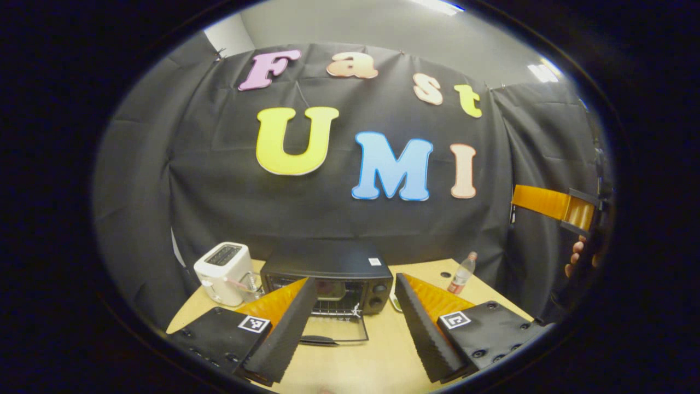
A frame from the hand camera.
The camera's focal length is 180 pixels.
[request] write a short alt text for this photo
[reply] a fisheye view of gripper jaws facing a black oven and a white toaster, with colorful letters on a dark curtain behind.
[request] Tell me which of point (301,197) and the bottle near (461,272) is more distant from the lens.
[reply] From the camera's viewpoint, the farther of point (301,197) and the bottle near (461,272) is point (301,197).
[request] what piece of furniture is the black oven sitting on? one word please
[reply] table
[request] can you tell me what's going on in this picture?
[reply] a two-jawed gripper is pointed at a small black oven on a wooden table, with a white toaster and a bottle nearby and big colorful letters spelling "fast umi" on the black cloth behind.
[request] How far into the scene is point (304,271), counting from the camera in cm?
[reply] Looking through the camera, point (304,271) is about 39.3 cm away.
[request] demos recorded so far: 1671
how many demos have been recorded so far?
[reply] 1671 demos
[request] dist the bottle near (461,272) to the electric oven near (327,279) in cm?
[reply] The estimated distance from the electric oven near (327,279) to the bottle near (461,272) is 44.9 cm.
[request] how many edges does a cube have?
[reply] 12 edges
